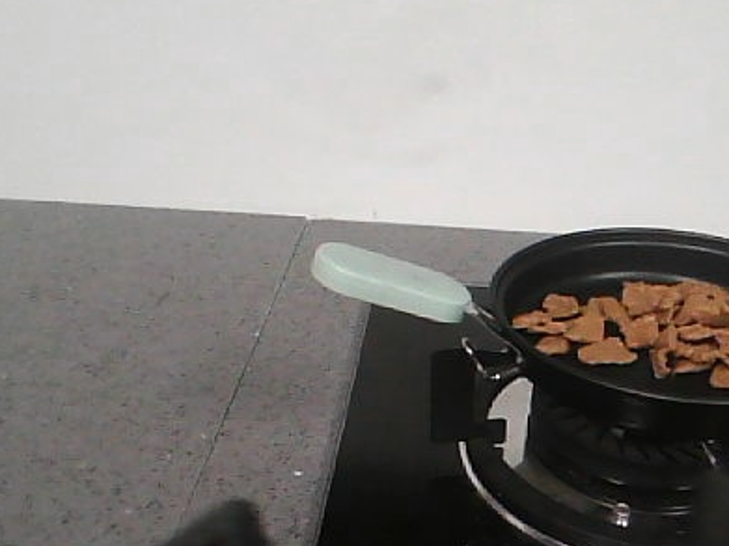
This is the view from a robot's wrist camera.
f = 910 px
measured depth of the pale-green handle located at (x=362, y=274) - 348 mm
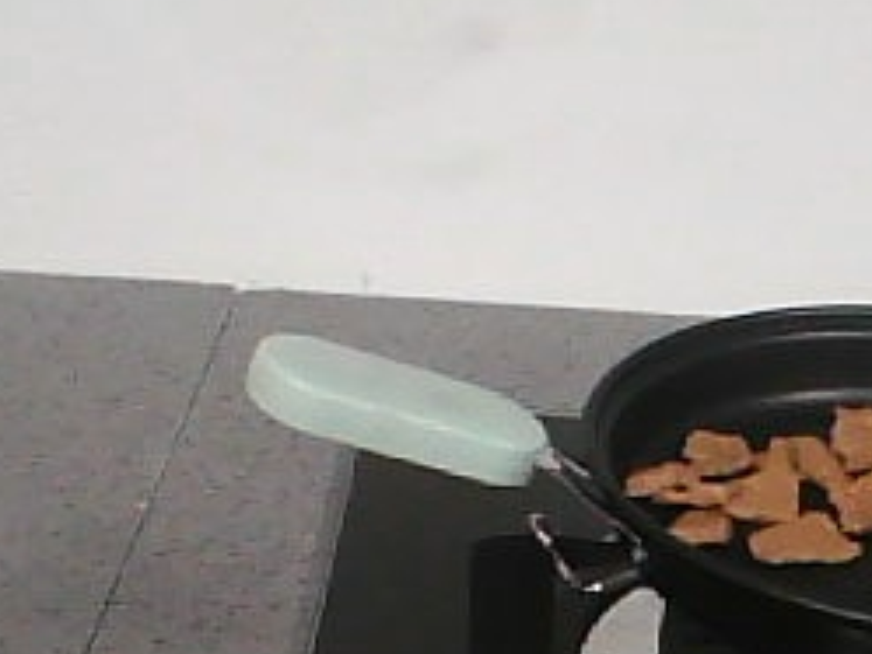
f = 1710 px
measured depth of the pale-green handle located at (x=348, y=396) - 346 mm
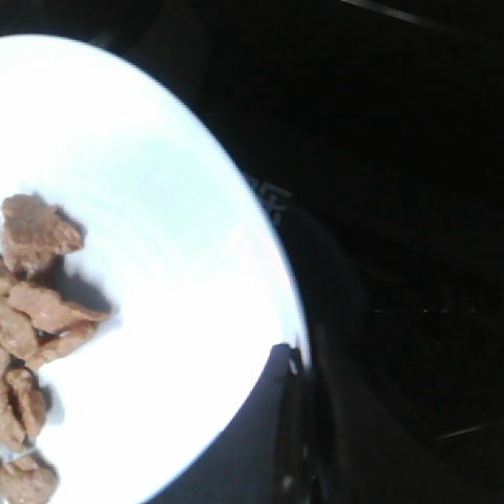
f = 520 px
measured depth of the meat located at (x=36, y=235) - 155 mm
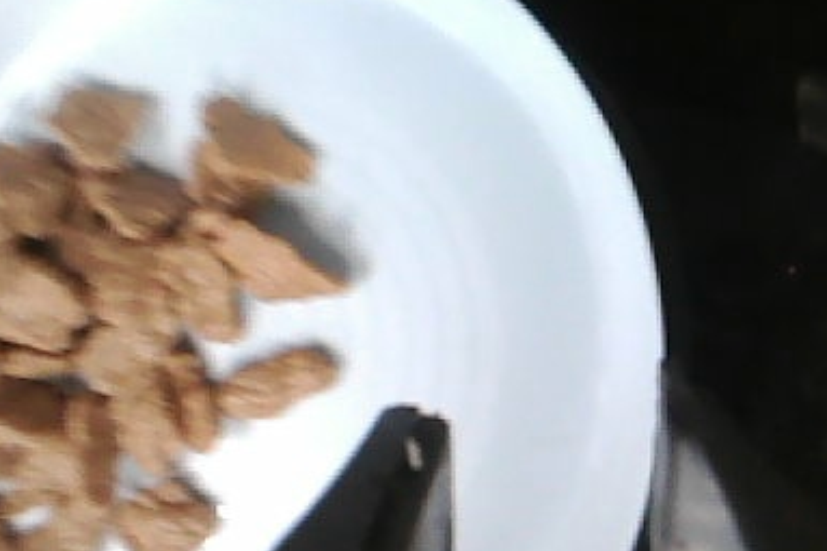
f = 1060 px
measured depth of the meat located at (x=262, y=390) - 224 mm
